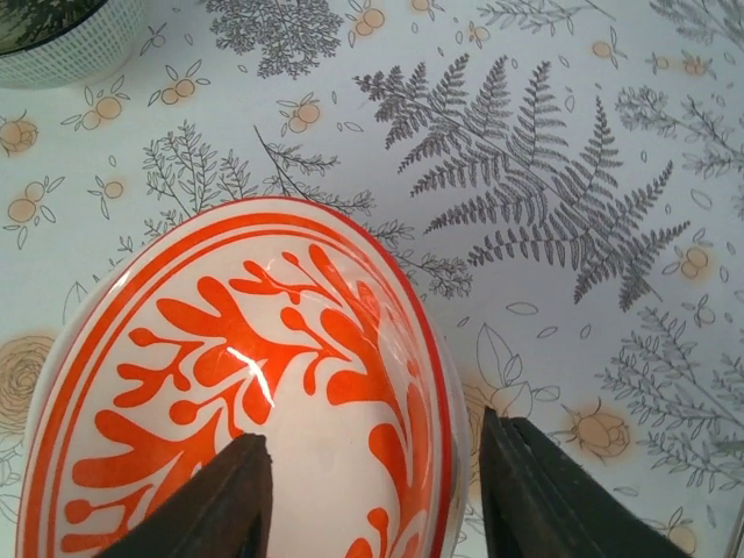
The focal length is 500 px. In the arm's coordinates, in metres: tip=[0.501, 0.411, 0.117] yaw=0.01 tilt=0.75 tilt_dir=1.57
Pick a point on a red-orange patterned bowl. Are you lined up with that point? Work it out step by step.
Red-orange patterned bowl: at (256, 331)
Going straight down, the gripper lands at: (373, 456)
Gap right in the image ≈ -0.034 m
Gap up in the image ≈ 0.033 m
Image right, in the arm's axes = (cos(yaw), sin(yaw)) = (cos(0.01), sin(0.01)) = (1.000, 0.010)
Image up, in the arm's axes = (-sin(yaw), cos(yaw)) = (-0.010, 1.000)
Move = gap right × image right + gap up × image up = -0.034 × (1.000, 0.010) + 0.033 × (-0.010, 1.000) = (-0.034, 0.033) m
New position = tip + move = (0.501, 0.411) + (-0.034, 0.033) = (0.467, 0.444) m
Length of the move = √((-0.034)² + 0.033²) = 0.047 m
Lined up (within 0.02 m)? 0.047 ≥ 0.02, so no
